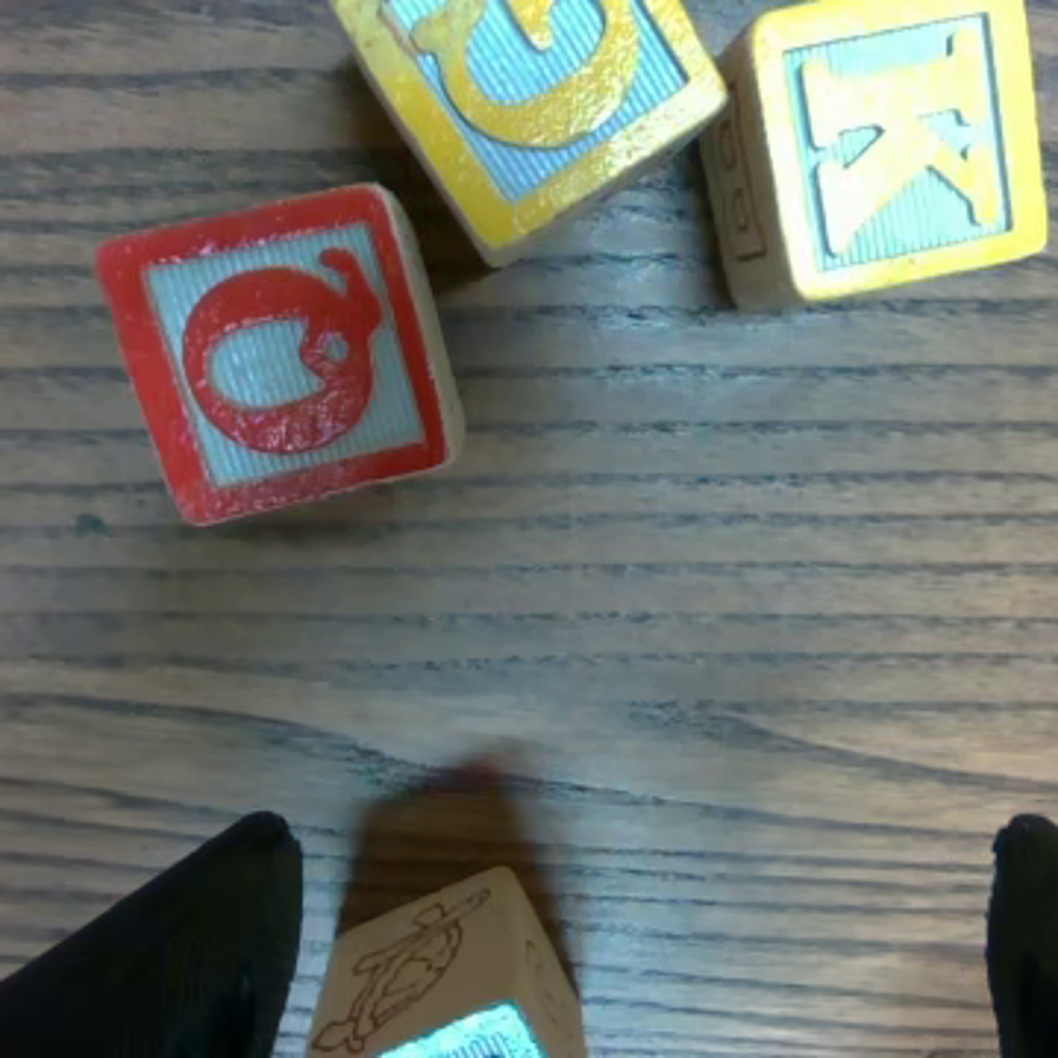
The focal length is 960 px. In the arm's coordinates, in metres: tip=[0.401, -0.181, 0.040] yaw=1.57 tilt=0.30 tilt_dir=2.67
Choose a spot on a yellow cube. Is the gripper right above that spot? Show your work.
Yellow cube: at (874, 142)
Spot straight below the gripper: (582, 703)
Offset right in the picture ~ 0.027 m
Offset up in the picture ~ 0.073 m
Picture right, in the arm's axes = (cos(yaw), sin(yaw)) = (cos(1.57), sin(1.57)) = (0.001, 1.000)
Picture up, in the arm's axes = (-sin(yaw), cos(yaw)) = (-1.000, 0.001)
Move = offset right * picture right + offset up * picture up = 0.027 * (0.001, 1.000) + 0.073 * (-1.000, 0.001) = (-0.073, 0.027) m
Target = tip + move = (0.401, -0.181) + (-0.073, 0.027) = (0.328, -0.154) m
Length of the move = sqrt((-0.073)**2 + 0.027**2) = 0.078 m
Lined up (within 0.02 m)? 0.078 >= 0.02, so no
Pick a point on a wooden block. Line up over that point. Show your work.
Wooden block: at (271, 298)
Spot straight below the gripper: (582, 703)
Offset right in the picture ~ -0.034 m
Offset up in the picture ~ 0.056 m
Picture right, in the arm's axes = (cos(yaw), sin(yaw)) = (cos(1.57), sin(1.57)) = (0.001, 1.000)
Picture up, in the arm's axes = (-sin(yaw), cos(yaw)) = (-1.000, 0.001)
Move = offset right * picture right + offset up * picture up = -0.034 * (0.001, 1.000) + 0.056 * (-1.000, 0.001) = (-0.056, -0.034) m
Target = tip + move = (0.401, -0.181) + (-0.056, -0.034) = (0.345, -0.215) m
Length of the move = sqrt((-0.056)**2 + (-0.034)**2) = 0.066 m
Lined up to begin with (within 0.02 m)? 0.066 >= 0.02, so no
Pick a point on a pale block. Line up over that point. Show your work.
Pale block: at (442, 985)
Spot straight below the gripper: (582, 703)
Offset right in the picture ~ -0.020 m
Offset up in the picture ~ -0.029 m
Picture right, in the arm's axes = (cos(yaw), sin(yaw)) = (cos(1.57), sin(1.57)) = (0.001, 1.000)
Picture up, in the arm's axes = (-sin(yaw), cos(yaw)) = (-1.000, 0.001)
Move = offset right * picture right + offset up * picture up = -0.020 * (0.001, 1.000) + (-0.029) * (-1.000, 0.001) = (0.029, -0.020) m
Target = tip + move = (0.401, -0.181) + (0.029, -0.020) = (0.430, -0.201) m
Length of the move = sqrt(0.029**2 + (-0.020)**2) = 0.035 m
Lined up to begin with (within 0.02 m)? 0.035 >= 0.02, so no
